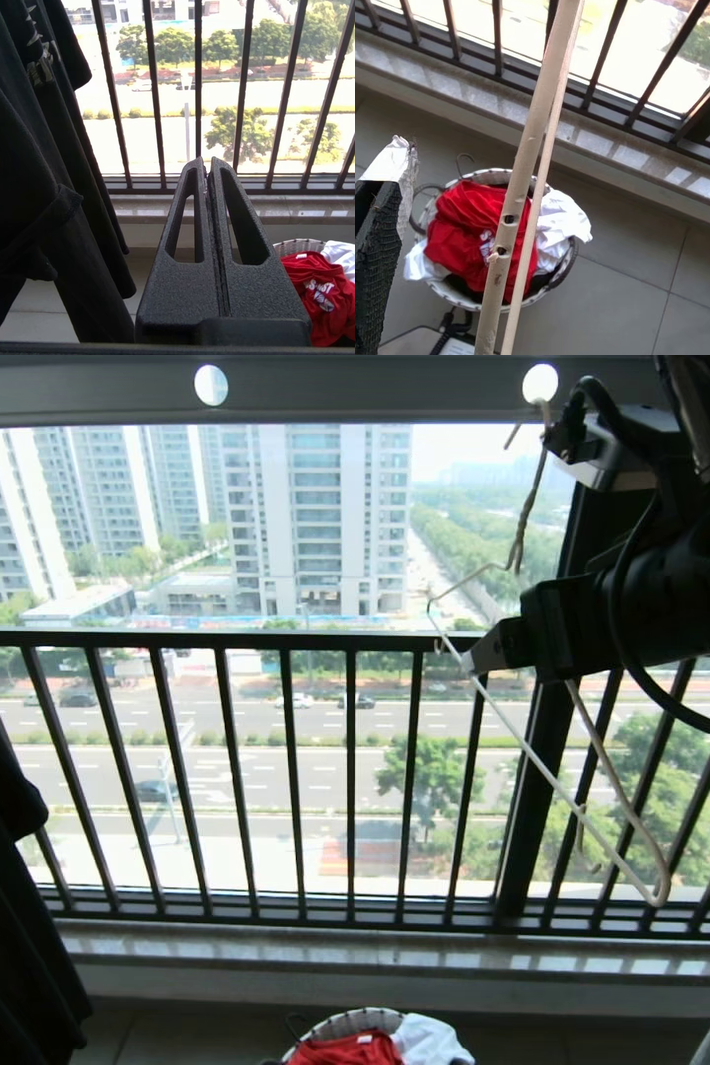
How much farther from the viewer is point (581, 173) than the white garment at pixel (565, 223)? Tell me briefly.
Roughly 35.4 cm.
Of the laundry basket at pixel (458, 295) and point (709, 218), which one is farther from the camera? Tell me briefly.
Farther: point (709, 218)
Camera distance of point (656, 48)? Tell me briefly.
Roughly 90.0 cm from the viewpoint.
